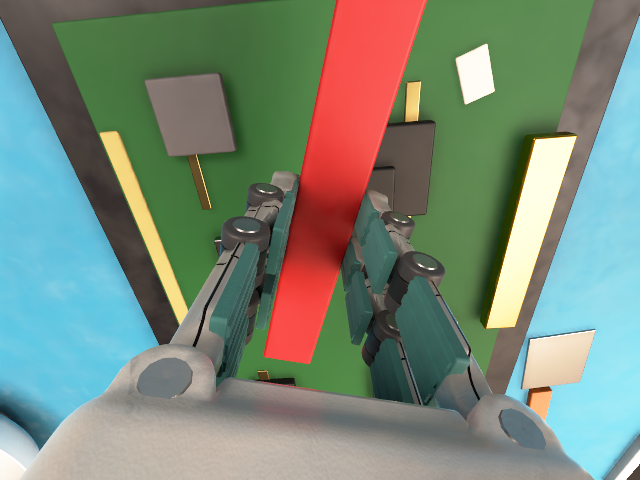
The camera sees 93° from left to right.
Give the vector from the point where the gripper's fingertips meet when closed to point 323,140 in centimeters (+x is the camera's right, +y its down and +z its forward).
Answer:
(0.1, -4.5, -1.3)

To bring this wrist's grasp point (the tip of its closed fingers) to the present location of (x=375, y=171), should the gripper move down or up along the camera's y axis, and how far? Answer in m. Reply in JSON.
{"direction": "up", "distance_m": 0.048}

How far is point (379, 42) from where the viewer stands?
118mm

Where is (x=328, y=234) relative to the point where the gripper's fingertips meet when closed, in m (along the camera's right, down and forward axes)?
(0.004, -0.003, 0.011)

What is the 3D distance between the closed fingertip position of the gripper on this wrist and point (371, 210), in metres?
0.03

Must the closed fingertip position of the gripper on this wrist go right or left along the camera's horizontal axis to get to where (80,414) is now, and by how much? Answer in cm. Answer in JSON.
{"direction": "left", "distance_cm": 3.2}

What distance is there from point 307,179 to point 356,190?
0.02m

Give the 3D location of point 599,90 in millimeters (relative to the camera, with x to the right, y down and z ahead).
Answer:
(192, -103, 208)

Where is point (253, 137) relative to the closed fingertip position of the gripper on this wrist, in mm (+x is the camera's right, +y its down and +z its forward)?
(-49, -74, 70)

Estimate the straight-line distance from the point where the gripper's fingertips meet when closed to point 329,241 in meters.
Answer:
0.01

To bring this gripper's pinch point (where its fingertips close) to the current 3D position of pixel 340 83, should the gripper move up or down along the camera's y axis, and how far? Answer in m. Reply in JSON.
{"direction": "up", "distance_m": 0.065}

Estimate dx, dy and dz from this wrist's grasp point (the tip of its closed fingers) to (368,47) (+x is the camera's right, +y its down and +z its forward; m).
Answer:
(0.018, -0.075, -0.030)

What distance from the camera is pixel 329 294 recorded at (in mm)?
179

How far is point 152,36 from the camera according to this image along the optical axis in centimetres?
18.9

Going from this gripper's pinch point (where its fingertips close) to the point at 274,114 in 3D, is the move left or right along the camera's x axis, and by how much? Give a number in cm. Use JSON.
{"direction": "left", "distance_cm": 3.2}

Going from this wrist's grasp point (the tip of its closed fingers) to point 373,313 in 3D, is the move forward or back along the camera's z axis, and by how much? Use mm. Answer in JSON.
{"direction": "back", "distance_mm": 22}

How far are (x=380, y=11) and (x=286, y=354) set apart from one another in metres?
0.19

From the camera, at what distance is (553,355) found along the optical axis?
36.1cm

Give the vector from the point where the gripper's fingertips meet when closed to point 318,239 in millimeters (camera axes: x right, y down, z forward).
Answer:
(-1, 0, 12)
